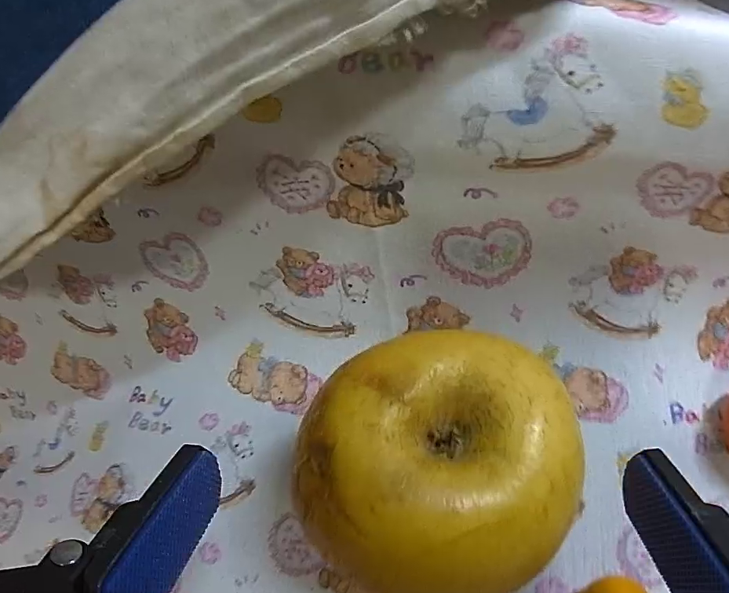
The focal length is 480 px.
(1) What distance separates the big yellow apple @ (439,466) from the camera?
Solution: That's 11.1 centimetres.
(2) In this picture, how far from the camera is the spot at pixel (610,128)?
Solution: It's roughly 12.6 centimetres from the lens.
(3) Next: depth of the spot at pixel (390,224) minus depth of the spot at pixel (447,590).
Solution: by 6.9 centimetres
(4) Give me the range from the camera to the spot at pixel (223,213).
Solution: Looks like 18.1 centimetres.
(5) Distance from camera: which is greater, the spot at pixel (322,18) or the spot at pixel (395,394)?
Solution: Farther: the spot at pixel (395,394)
